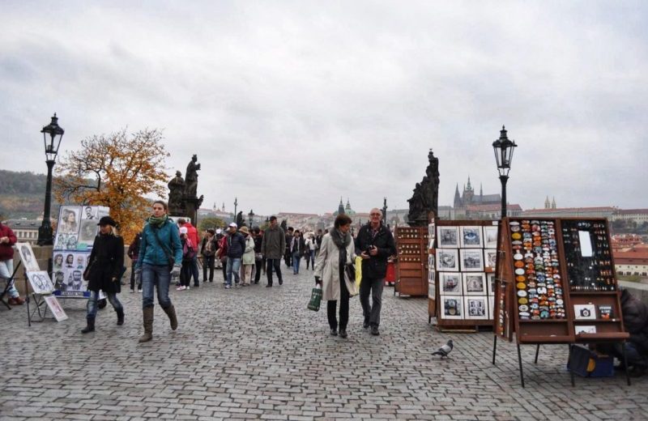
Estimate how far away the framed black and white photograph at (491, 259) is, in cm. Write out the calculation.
Edge pixels: (490, 249), (490, 271)
Actual span ≈ 39.1 cm
Span in the image = 271 - 249 = 22 px
Focal length ≈ 480 px
Depth = focal length · actual span / span in the image = 480 · 39.1 / 22 = 853.1 cm
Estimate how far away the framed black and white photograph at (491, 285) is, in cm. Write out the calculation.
Edge pixels: (490, 273), (491, 295)
Actual span ≈ 38.6 cm
Span in the image = √((491 - 490)² + (295 - 273)²) = 22 px
Depth = focal length · actual span / span in the image = 480 · 38.6 / 22 = 842.2 cm
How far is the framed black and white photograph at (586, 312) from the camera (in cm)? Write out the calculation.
Edge pixels: (574, 312), (596, 312)
Actual span ≈ 24.4 cm
Span in the image = 596 - 574 = 22 px
Depth = focal length · actual span / span in the image = 480 · 24.4 / 22 = 532.4 cm
